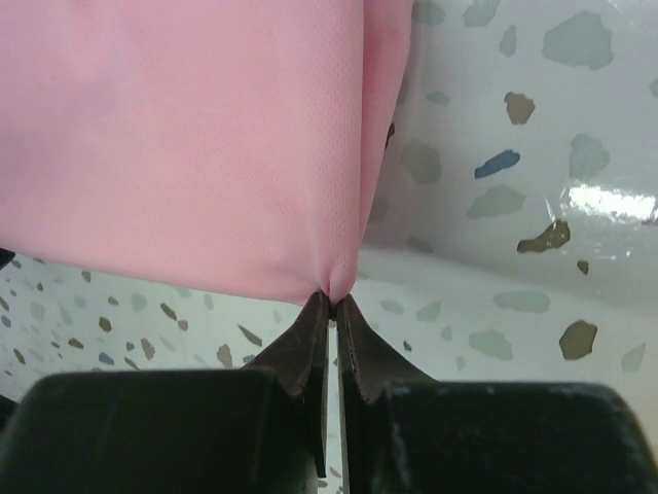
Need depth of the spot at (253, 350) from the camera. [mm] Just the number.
243
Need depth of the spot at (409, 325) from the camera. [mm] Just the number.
191
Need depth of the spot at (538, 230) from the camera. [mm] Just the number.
148
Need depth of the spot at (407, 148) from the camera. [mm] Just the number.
153
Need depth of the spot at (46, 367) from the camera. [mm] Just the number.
371
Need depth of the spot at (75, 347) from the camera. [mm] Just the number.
330
